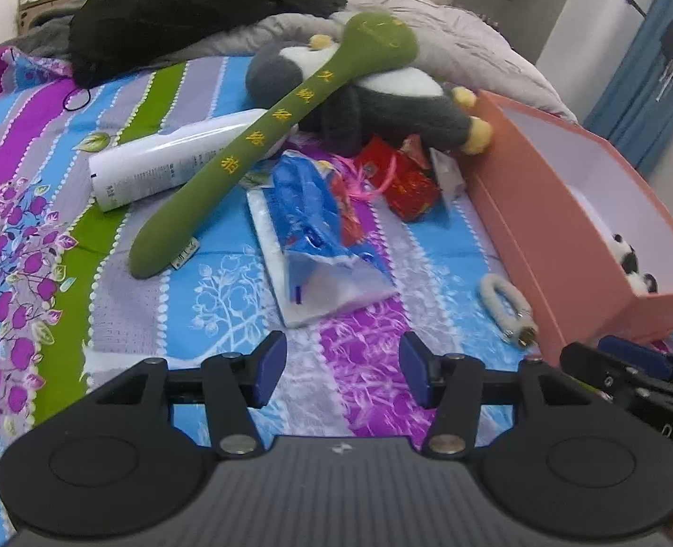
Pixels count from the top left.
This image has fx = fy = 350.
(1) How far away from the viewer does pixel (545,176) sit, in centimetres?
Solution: Roughly 30.4 centimetres from the viewpoint.
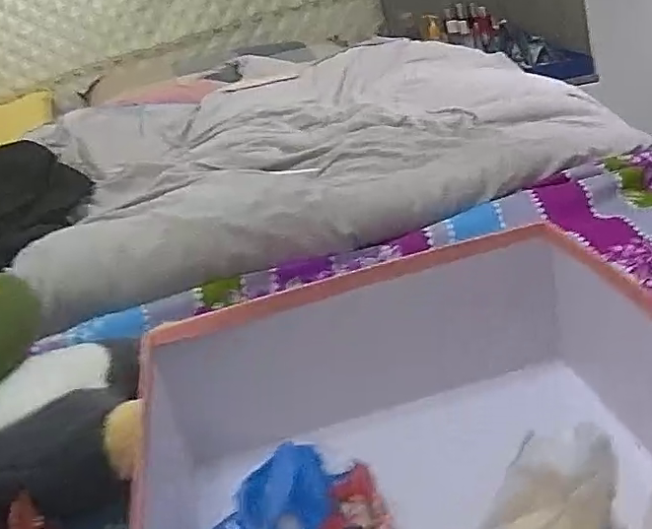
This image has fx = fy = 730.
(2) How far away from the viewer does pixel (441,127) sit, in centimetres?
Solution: Roughly 104.0 centimetres from the viewpoint.
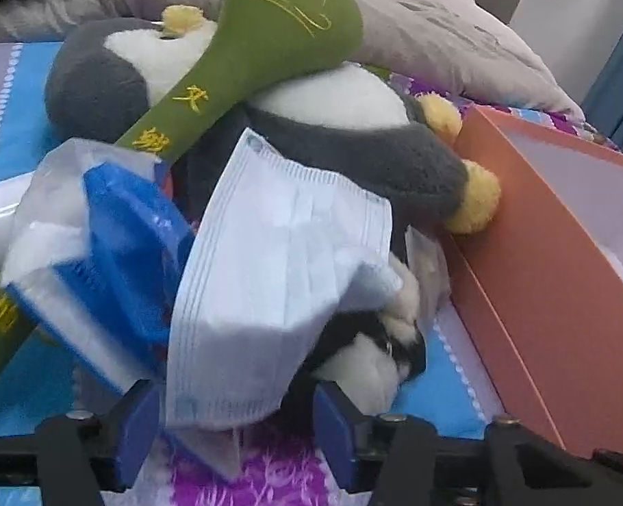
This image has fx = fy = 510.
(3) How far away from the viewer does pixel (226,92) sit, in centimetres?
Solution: Roughly 28.3 centimetres from the viewpoint.
